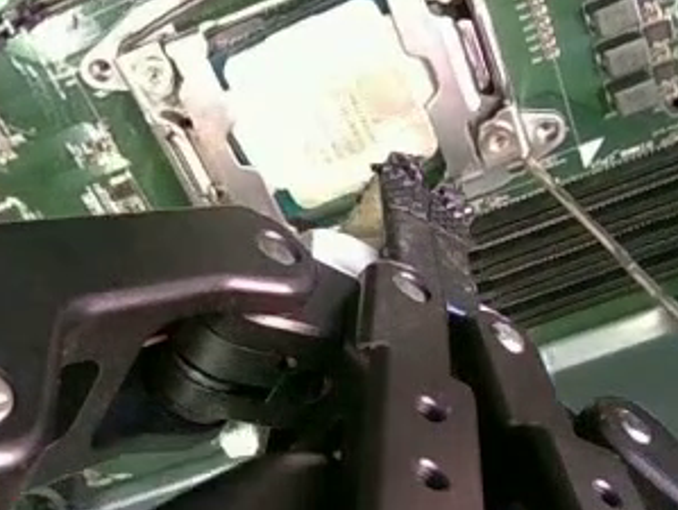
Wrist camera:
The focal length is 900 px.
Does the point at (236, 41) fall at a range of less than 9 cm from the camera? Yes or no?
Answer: No.
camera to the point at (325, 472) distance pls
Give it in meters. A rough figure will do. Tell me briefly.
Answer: The z-distance from the camera to the point at (325, 472) is 0.09 m.
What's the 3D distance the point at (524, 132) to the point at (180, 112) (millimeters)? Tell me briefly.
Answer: The point at (180, 112) lies at a distance from the point at (524, 132) of about 83 mm.
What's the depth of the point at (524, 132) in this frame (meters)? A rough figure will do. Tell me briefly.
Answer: The point at (524, 132) has a depth from the camera of 0.22 m.
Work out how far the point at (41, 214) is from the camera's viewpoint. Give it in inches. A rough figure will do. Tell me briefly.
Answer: The z-distance from the camera to the point at (41, 214) is 9 in.
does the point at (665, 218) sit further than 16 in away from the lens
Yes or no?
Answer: No.
